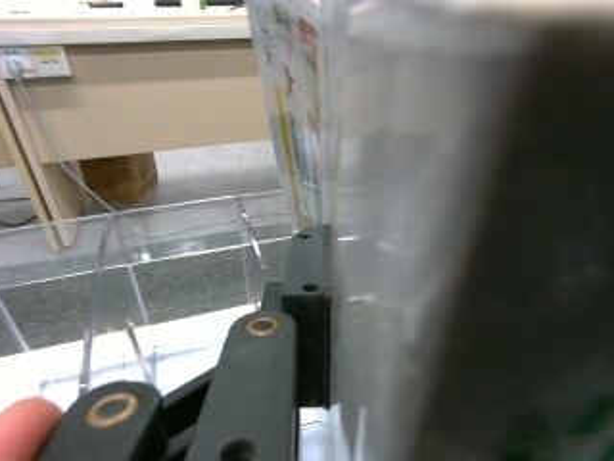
* **depth at point 139,102 (m):** 1.3
* **point 41,127 distance from viewpoint (m):** 1.3
* **line length point 123,158 to point 144,248 (m):** 1.6
* **sensor-to-point 123,158 distance (m):** 1.7
* **point 116,100–point 41,127 distance (m):** 0.2
* **point 116,100 distance to camera (m):** 1.3
* **point 37,127 z-depth (m):** 1.3
* **distance from point 139,102 to point 37,127 (m):** 0.3
